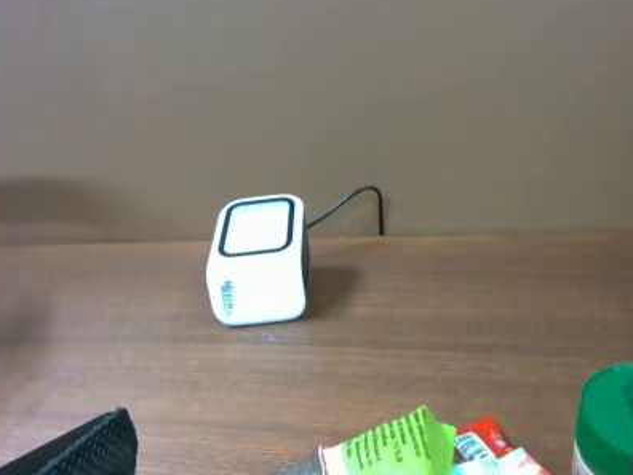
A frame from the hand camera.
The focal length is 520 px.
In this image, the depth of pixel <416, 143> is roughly 585 mm.
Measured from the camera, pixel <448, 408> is 353 mm away.
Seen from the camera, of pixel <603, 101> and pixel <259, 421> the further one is pixel <603, 101>.
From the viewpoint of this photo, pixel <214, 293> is 494 mm away.
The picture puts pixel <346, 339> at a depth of 453 mm.
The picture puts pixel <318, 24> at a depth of 561 mm.
